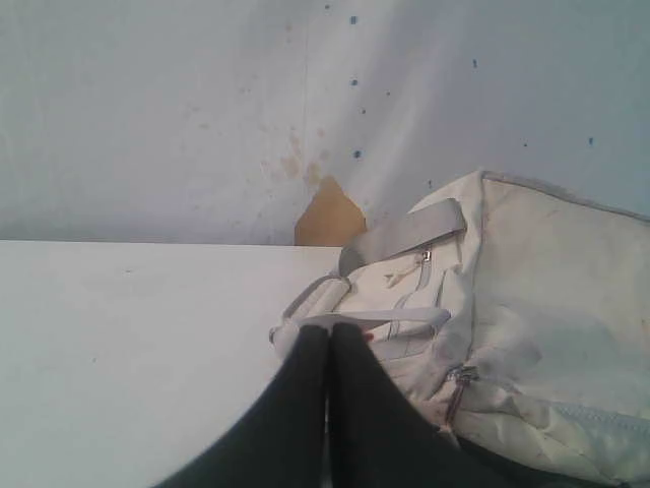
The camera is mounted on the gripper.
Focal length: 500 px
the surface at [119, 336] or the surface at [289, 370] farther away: the surface at [119, 336]
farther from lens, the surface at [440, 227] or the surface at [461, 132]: the surface at [461, 132]
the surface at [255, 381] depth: 45.6 centimeters
